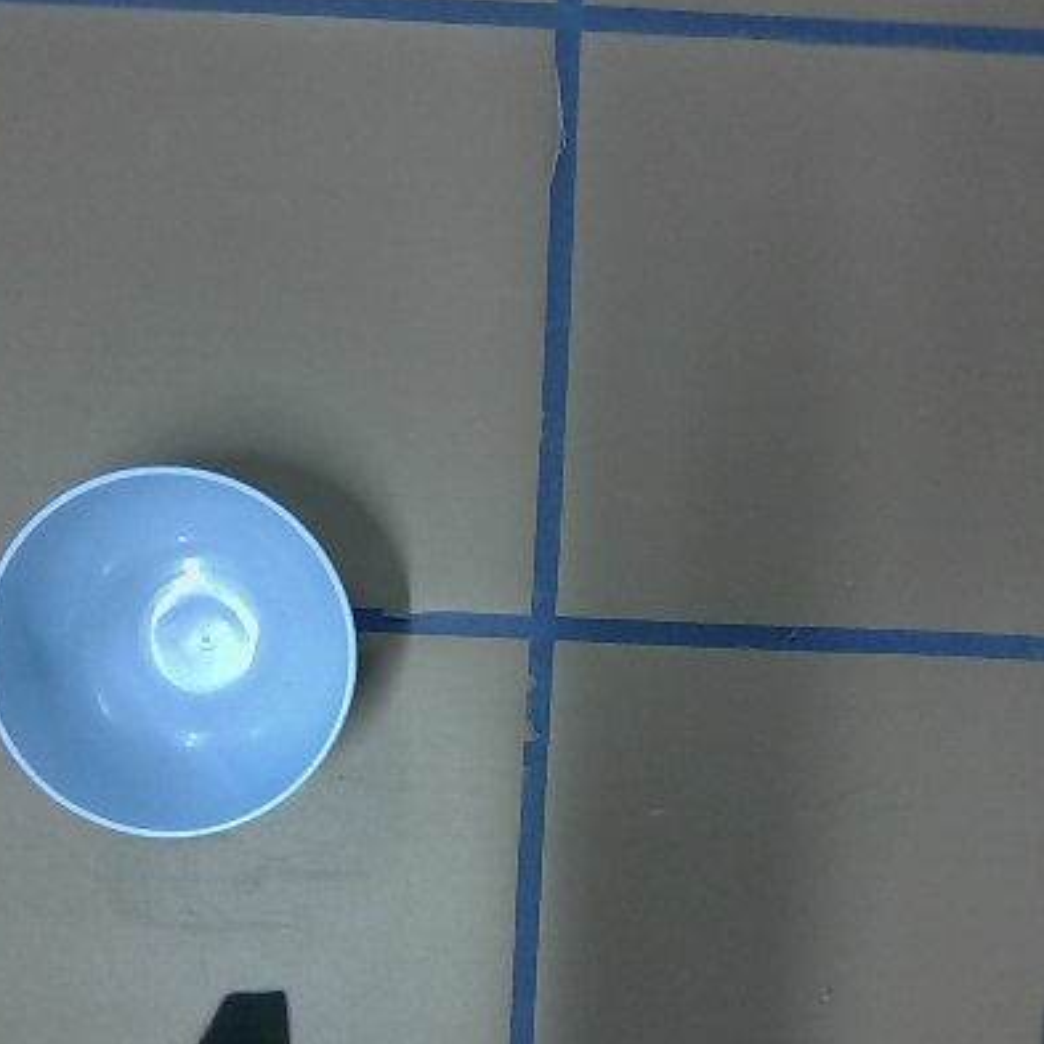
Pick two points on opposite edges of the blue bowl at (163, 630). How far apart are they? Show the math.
Physical size ≈ 13.6 cm
Opposite edges: (167, 468), (167, 835)
Size in the image = 835 − 468 = 367 px
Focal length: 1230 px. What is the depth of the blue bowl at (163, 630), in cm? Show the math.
Depth = focal length × physical size ÷ size in the image = 1230 × 13.6 ÷ 367 = 45.6 cm
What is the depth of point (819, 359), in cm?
49.5
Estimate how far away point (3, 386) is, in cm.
49.8
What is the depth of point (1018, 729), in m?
0.508
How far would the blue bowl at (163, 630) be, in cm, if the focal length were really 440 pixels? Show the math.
Depth = focal length × physical size ÷ size in the image = 440 × 13.6 ÷ 367 = 16.3 cm
